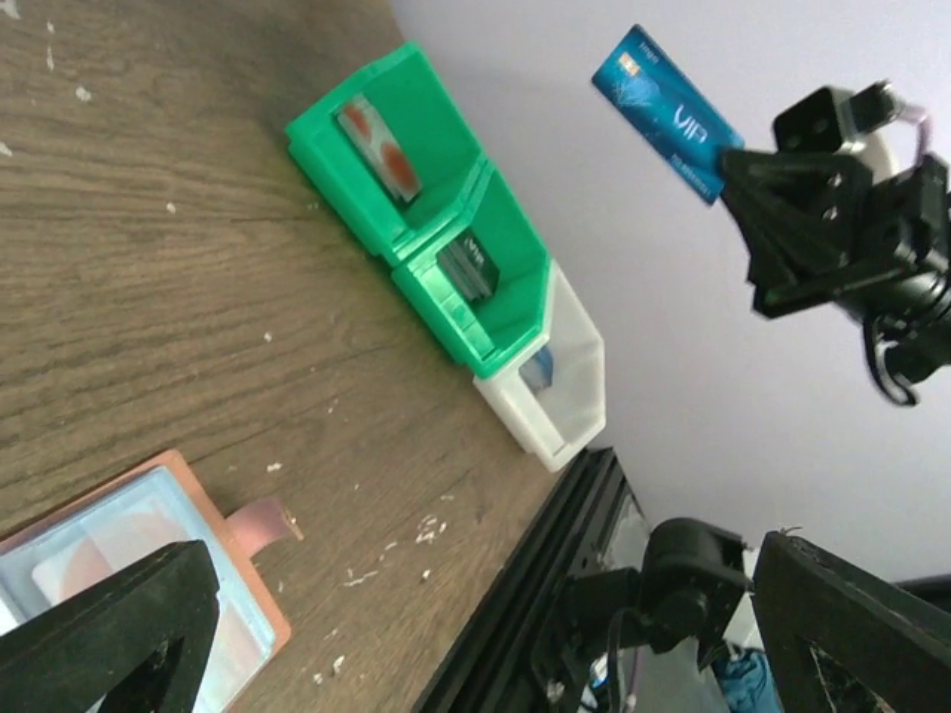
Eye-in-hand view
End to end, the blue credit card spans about 75 millimeters.
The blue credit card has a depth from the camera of 279 millimeters.
